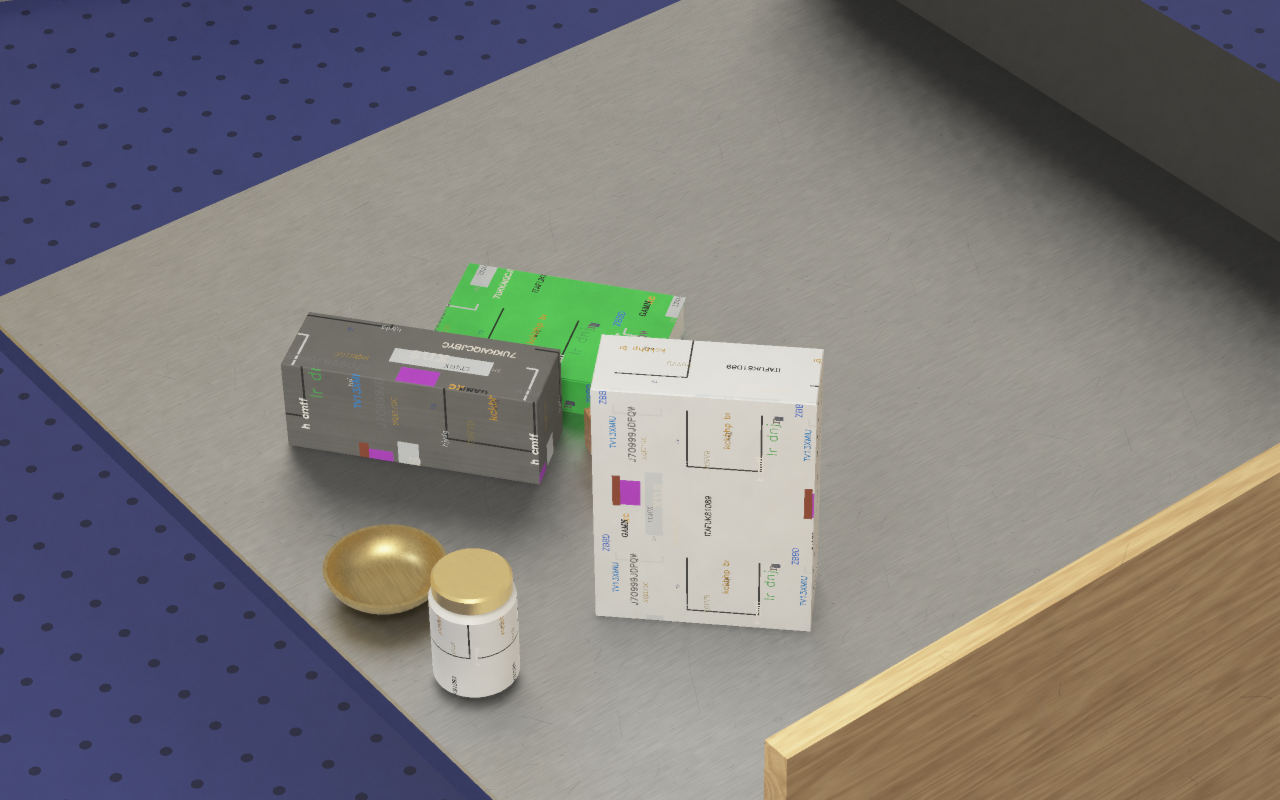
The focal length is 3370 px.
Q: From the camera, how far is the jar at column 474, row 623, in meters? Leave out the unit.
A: 2.34
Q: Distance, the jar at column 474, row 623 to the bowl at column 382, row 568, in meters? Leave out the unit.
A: 0.17
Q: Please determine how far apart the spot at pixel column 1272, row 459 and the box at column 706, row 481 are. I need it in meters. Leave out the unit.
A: 0.42
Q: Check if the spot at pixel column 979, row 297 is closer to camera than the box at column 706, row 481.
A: no
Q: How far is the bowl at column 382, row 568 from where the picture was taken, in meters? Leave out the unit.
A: 2.50
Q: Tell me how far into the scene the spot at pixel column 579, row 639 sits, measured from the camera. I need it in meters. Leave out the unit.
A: 2.44
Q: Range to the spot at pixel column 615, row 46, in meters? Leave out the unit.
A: 3.05
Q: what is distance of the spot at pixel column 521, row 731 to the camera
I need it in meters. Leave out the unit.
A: 2.37
